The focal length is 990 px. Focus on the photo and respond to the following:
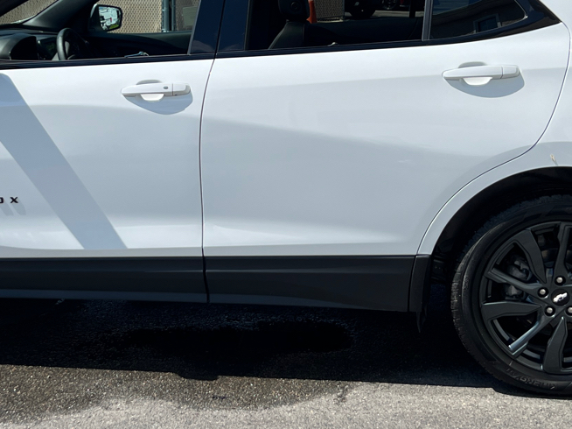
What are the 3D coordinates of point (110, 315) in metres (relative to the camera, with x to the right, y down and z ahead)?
(-0.86, 0.49, 4.87)

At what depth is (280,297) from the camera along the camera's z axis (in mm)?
3967

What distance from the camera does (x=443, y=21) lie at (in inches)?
150

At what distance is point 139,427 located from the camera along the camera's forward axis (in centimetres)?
372

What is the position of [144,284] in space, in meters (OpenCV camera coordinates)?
(-0.57, 0.28, 3.97)

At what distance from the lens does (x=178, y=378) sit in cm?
416

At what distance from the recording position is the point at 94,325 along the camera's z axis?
4.74 meters

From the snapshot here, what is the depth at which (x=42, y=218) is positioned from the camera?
155 inches

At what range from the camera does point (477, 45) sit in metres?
3.77

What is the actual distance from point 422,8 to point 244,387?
168 cm

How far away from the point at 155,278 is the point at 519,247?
1419 millimetres

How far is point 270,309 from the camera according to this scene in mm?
5021

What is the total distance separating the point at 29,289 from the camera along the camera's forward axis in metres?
4.05

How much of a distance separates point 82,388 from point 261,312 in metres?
1.21

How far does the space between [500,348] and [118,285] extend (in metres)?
1.52

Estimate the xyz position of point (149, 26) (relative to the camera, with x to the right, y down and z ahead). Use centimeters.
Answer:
(-74, -102, 530)
